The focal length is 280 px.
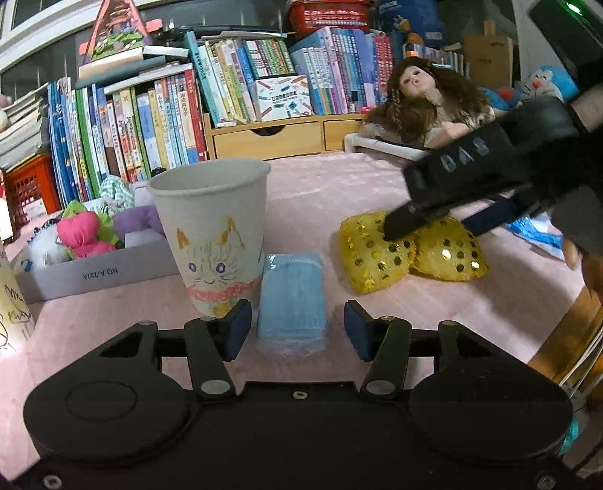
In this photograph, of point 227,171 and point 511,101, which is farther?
point 511,101

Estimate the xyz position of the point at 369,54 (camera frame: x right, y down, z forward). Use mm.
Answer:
(176, -461, 585)

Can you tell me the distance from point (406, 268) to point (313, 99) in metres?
0.52

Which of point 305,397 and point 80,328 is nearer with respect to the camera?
point 305,397

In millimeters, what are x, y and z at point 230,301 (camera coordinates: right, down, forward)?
(-42, 39, 167)

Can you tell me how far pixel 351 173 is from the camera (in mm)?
423

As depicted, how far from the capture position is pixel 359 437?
0.04 meters

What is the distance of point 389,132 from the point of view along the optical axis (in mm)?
457

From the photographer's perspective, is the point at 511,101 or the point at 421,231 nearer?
the point at 421,231

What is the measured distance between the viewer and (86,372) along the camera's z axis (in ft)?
0.17

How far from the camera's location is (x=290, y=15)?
1.862ft

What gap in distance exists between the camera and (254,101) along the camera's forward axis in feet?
1.85

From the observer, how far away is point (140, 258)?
19.9 centimetres

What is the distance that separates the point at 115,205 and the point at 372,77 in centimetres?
64.0

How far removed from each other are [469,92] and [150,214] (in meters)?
0.49

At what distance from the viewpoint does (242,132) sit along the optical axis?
534 mm

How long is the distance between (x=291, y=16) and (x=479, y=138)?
0.73 meters

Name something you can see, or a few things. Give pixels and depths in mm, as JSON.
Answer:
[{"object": "cat drawing", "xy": [211, 245], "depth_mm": 143}]
